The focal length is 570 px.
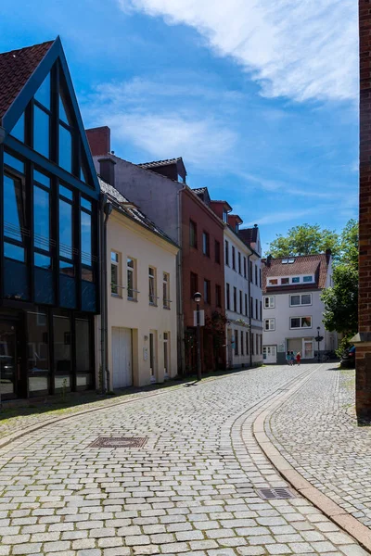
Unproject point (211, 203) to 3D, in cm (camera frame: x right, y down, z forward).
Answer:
(165, -482, 3675)

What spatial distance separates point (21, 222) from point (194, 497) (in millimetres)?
9537

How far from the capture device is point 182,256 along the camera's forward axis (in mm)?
27578

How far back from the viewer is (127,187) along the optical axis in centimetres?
2808

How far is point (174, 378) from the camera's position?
24.6 m

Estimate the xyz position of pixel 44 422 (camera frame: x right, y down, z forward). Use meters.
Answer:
(-2.52, 2.59, 10.23)

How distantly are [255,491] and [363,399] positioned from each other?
194 inches

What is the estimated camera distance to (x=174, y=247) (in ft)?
84.0

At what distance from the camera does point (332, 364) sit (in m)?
44.0

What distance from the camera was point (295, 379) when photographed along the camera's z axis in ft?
79.2

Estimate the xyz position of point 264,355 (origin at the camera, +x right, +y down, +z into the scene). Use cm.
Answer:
(848, 828, 6088)

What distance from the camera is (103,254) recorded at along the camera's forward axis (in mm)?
17750

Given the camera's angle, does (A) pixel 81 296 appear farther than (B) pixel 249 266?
No

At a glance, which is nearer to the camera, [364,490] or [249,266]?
[364,490]

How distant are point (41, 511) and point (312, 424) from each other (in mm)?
5996

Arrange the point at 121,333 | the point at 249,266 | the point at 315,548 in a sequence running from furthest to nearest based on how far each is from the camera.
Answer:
the point at 249,266 → the point at 121,333 → the point at 315,548

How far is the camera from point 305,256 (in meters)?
64.6

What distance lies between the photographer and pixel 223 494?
214 inches

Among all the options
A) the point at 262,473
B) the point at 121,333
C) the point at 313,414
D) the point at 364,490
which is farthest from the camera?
the point at 121,333

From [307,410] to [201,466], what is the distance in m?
5.65

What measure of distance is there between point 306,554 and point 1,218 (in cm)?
1025

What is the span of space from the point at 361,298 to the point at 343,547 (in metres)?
6.50
